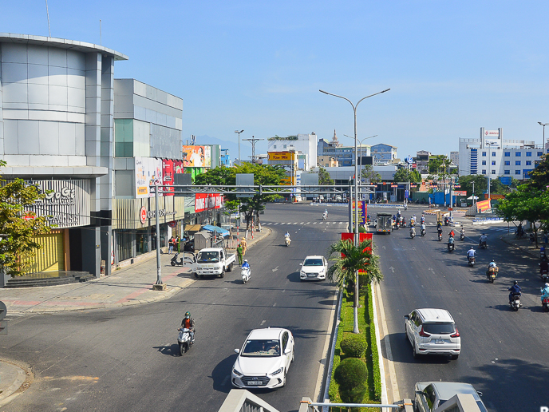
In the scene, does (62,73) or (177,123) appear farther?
(177,123)

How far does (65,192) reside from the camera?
103 feet

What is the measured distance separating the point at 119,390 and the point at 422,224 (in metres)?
44.5

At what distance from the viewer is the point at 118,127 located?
37.1m

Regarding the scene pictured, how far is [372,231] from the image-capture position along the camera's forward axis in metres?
58.4

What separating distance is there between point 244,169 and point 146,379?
47650mm

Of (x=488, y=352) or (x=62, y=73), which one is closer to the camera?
(x=488, y=352)

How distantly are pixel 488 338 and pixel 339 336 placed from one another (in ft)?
18.5

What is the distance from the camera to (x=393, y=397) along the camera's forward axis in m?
13.9

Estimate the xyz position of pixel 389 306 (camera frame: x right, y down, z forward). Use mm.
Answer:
(5481, 4760, 24709)

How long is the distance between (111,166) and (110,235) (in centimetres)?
439

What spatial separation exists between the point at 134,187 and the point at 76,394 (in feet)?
77.5

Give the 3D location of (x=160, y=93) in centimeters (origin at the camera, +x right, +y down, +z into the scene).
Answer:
(-869, -863, 4159)

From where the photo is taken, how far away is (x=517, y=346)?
59.2ft

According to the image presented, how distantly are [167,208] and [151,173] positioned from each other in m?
3.39

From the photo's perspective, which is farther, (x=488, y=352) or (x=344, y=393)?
(x=488, y=352)

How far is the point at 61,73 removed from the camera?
32094 mm

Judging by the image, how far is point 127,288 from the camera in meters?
30.2

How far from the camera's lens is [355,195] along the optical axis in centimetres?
2452

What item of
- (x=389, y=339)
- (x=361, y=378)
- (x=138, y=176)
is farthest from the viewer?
(x=138, y=176)

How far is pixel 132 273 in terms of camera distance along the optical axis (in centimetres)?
3486

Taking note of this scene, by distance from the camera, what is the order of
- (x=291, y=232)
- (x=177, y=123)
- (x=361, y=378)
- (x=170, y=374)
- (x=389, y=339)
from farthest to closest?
(x=291, y=232)
(x=177, y=123)
(x=389, y=339)
(x=170, y=374)
(x=361, y=378)

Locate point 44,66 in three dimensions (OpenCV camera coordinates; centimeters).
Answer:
(-1311, -797, 3149)
